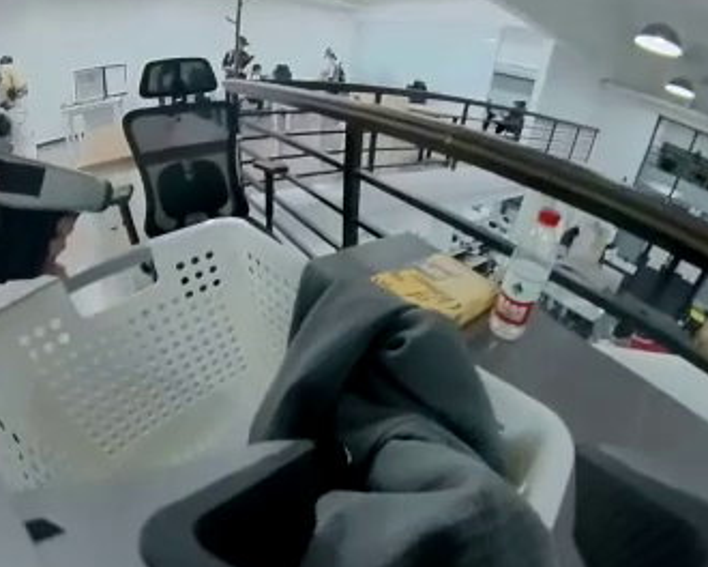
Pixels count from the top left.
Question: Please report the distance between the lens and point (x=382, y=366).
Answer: 175 millimetres

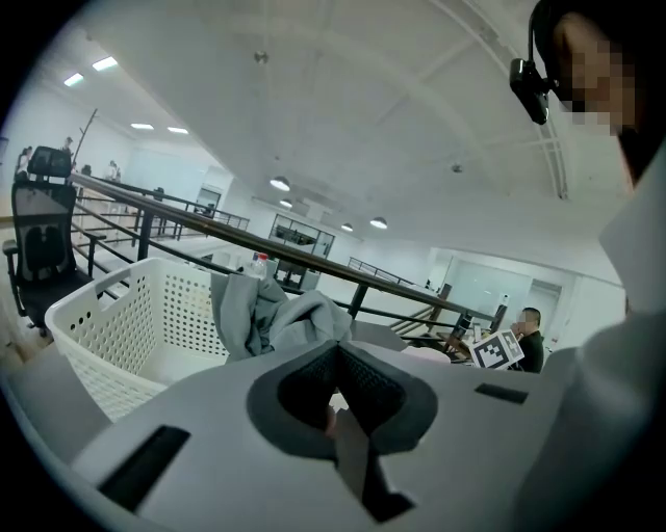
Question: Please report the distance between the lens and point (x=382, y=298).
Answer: 2861 millimetres

